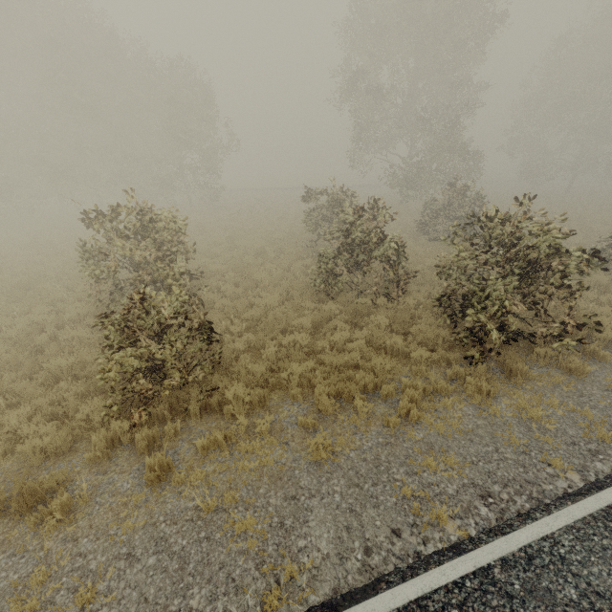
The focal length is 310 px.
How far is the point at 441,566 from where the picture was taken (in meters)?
3.71

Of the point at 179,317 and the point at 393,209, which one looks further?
the point at 393,209

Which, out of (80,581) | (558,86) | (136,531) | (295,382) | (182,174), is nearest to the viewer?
(80,581)

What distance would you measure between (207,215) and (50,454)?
2487 cm

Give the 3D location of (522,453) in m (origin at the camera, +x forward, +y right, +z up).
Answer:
(5.25, 3.72, -2.53)

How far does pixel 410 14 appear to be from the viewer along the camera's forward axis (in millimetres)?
20422

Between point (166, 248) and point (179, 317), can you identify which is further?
point (166, 248)

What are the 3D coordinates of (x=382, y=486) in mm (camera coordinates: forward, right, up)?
(4770, 1200, -2810)

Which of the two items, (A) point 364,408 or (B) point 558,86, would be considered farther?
(B) point 558,86

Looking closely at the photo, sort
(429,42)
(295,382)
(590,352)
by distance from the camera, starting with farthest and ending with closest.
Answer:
(429,42), (590,352), (295,382)

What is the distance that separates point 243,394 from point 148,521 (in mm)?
2580

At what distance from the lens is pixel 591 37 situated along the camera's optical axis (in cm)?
2770

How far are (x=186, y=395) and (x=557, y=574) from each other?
618 cm

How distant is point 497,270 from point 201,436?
7.15m

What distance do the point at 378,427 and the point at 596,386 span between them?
202 inches

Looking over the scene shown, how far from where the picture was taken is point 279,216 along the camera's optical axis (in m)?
24.0

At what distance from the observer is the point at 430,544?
4.02 metres

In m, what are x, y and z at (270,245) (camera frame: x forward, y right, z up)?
(16.89, -1.98, 3.35)

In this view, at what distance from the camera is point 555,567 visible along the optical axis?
3650mm

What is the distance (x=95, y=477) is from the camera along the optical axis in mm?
4980

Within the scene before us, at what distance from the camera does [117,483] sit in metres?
4.88
